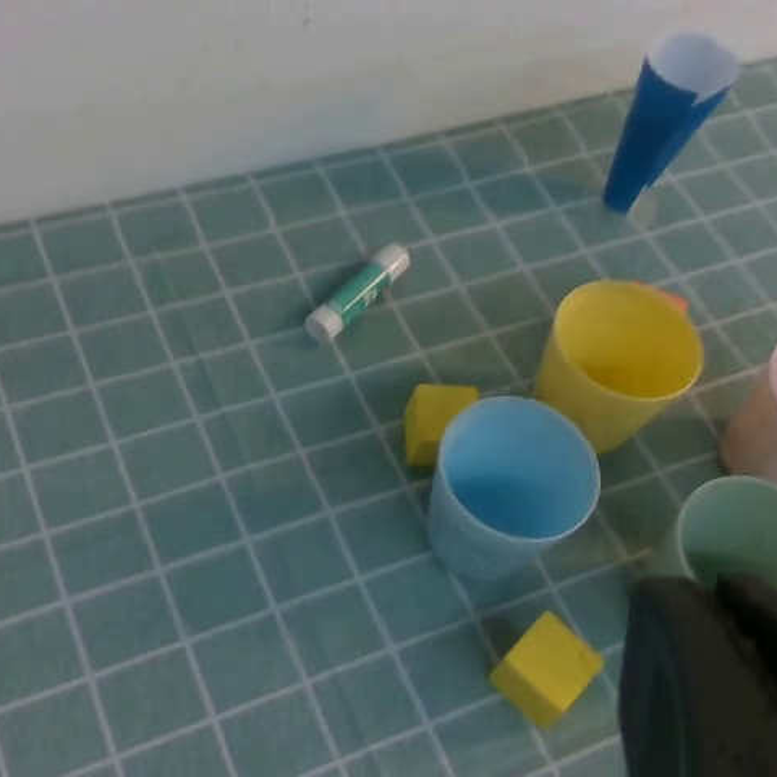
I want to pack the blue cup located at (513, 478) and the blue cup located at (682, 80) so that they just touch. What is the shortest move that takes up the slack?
~23.3 cm
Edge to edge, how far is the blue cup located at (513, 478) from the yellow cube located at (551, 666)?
~2.1 cm
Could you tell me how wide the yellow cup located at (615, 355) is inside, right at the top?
~7.0 cm
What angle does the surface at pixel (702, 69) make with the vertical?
~57°
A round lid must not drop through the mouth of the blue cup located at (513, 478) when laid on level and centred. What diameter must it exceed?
~7.0 cm
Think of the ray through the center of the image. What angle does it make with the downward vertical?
~34°
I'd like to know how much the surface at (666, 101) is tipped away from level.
~88°
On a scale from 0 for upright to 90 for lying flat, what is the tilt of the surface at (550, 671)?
~88°
